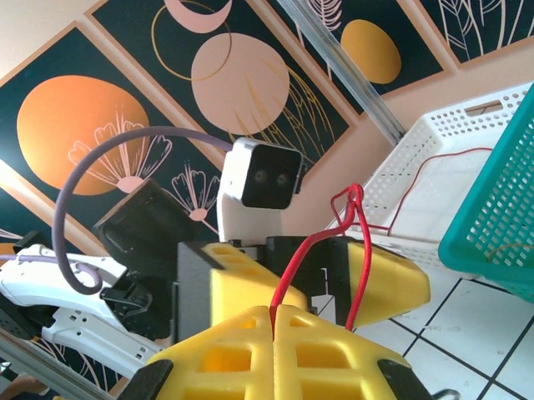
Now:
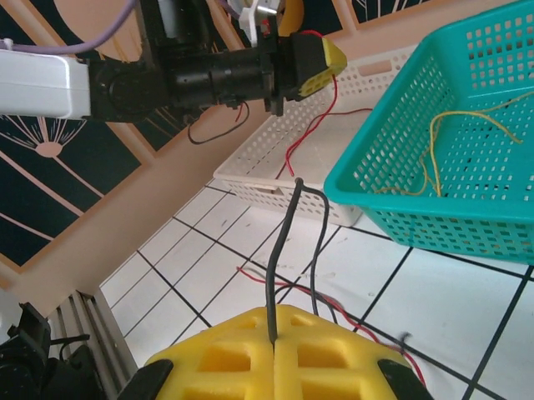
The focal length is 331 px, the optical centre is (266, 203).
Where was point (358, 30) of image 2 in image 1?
[460, 69]
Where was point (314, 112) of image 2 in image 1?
[423, 155]
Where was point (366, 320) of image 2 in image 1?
[497, 379]
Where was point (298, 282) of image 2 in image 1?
[423, 333]
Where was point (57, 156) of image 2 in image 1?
[204, 219]
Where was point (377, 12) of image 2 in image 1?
[480, 51]
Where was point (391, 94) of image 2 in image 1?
[501, 151]
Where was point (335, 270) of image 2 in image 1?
[460, 324]
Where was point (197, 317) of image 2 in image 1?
hidden
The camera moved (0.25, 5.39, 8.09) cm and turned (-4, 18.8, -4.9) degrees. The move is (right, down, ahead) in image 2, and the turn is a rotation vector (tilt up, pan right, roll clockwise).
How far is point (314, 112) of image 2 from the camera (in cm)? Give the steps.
In image 1: (423, 155)
Lens distortion: small
Corrected for the turn = (423, 155) rotated by (4, -18.8, 4.9) degrees = (309, 145)
Shift in y = 145 - 112 = 33 px
Pixels from centre = 145 - 203 = -58 px
Depth = (focal length × move down - pixels from centre × move ahead) / shift = (331 × 5.39 - (-58) × 8.09) / 33 = (1784.09 - (-469.22)) / 33 = 2253.31 / 33 = 68.3 cm
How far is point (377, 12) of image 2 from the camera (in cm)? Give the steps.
In image 1: (480, 51)
Lens distortion: small
Corrected for the turn = (480, 51) rotated by (4, -18.8, 4.9) degrees = (364, 59)
Shift in y = 59 - 12 = 47 px
Pixels from centre = 59 - 203 = -144 px
Depth = (focal length × move down - pixels from centre × move ahead) / shift = (331 × 5.39 - (-144) × 8.09) / 47 = (1784.09 - (-1164.96)) / 47 = 2949.05 / 47 = 62.7 cm
